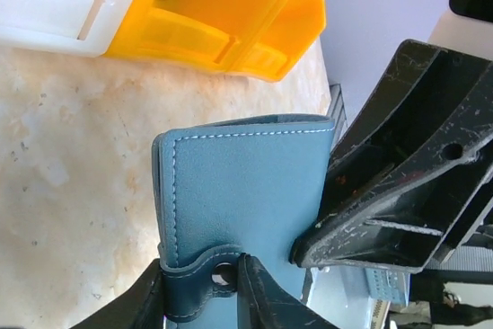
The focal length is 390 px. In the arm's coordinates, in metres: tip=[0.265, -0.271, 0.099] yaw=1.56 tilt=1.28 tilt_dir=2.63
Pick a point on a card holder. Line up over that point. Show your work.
Card holder: pixel (241, 168)
Going straight down, the gripper lands at: (206, 266)
Error right in the image ≈ -0.008 m, after correcting for the viewing angle (in raw pixels, the point is right of the landing spot)
Error up in the image ≈ 0.033 m
Image right, in the arm's axes = (cos(yaw), sin(yaw)) = (cos(1.56), sin(1.56)) = (0.011, 1.000)
Image up, in the arm's axes = (-sin(yaw), cos(yaw)) = (-1.000, 0.011)
Move = error right · image right + error up · image up = -0.008 · (0.011, 1.000) + 0.033 · (-1.000, 0.011) = (-0.033, -0.008) m
Goal = tip + move = (0.265, -0.271) + (-0.033, -0.008) = (0.232, -0.279) m
Distance to move = √((-0.033)² + (-0.008)²) = 0.034 m
Lined up before the move (within 0.02 m)? 0.034 ≥ 0.02, so no
